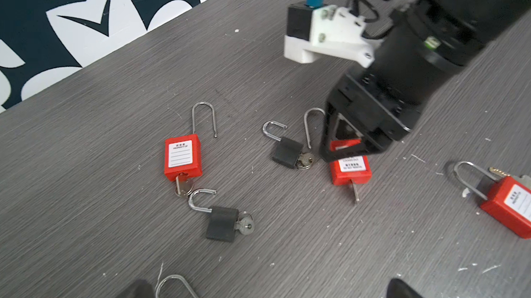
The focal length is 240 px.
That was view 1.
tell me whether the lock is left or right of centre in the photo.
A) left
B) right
B
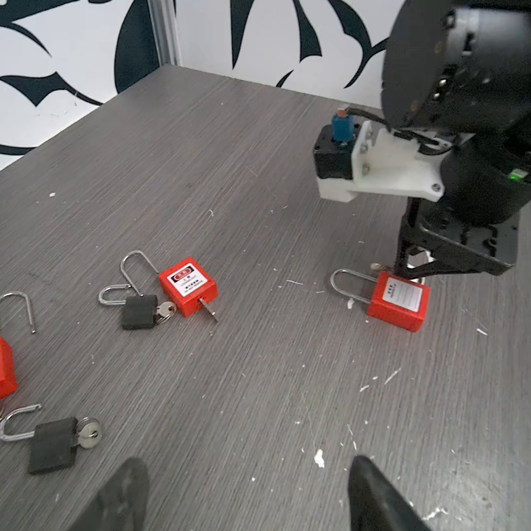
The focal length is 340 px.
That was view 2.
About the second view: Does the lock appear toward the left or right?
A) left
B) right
B
